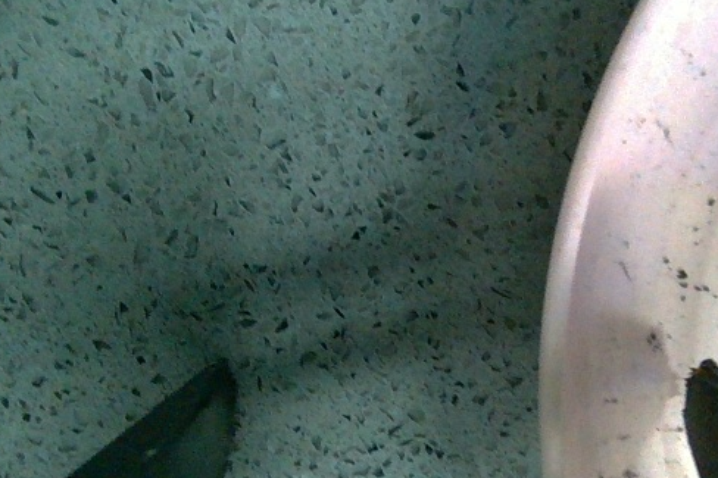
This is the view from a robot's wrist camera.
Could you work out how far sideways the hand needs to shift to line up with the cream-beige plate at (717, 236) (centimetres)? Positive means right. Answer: 4.9
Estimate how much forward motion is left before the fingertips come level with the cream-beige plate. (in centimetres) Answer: 1.8
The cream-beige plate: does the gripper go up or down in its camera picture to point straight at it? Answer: up
